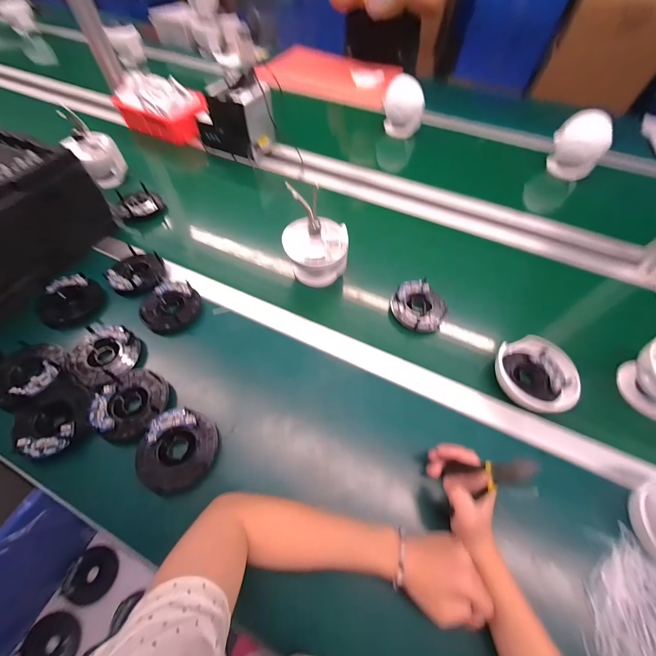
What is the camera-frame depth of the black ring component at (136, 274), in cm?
56.5
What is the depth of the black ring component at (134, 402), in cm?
42.7
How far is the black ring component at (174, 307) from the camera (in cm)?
52.6
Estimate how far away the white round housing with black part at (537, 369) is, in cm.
46.2
